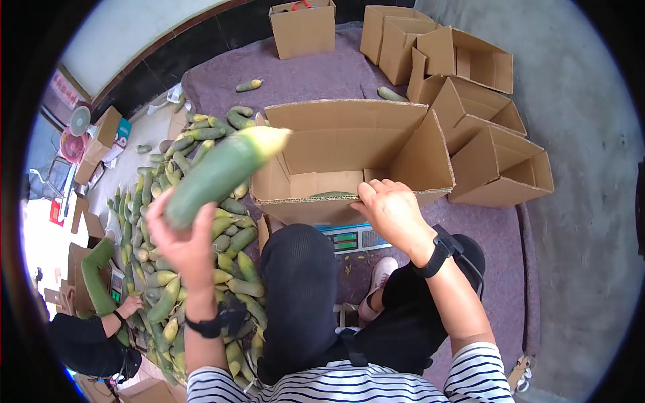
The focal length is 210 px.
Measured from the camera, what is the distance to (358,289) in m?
0.695

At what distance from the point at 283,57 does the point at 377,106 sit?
100.6 centimetres

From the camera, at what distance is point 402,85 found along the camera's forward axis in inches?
35.62

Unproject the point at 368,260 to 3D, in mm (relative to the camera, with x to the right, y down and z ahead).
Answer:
(111, 184, 721)

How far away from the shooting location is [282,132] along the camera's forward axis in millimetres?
261

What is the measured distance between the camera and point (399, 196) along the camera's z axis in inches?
10.98

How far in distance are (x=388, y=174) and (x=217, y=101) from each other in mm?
990

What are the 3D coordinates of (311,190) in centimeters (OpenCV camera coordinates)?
(-8.1, -5.9, 65.1)

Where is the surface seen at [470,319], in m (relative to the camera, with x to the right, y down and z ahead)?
(0.211, 0.174, 0.242)

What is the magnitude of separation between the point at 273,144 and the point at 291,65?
1.045 meters

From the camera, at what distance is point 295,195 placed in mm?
653

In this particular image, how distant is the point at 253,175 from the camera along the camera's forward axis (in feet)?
1.013

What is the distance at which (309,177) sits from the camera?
2.141 ft

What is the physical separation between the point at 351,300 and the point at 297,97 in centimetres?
93.3

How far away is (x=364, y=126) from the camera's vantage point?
0.437m

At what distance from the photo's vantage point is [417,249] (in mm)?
261
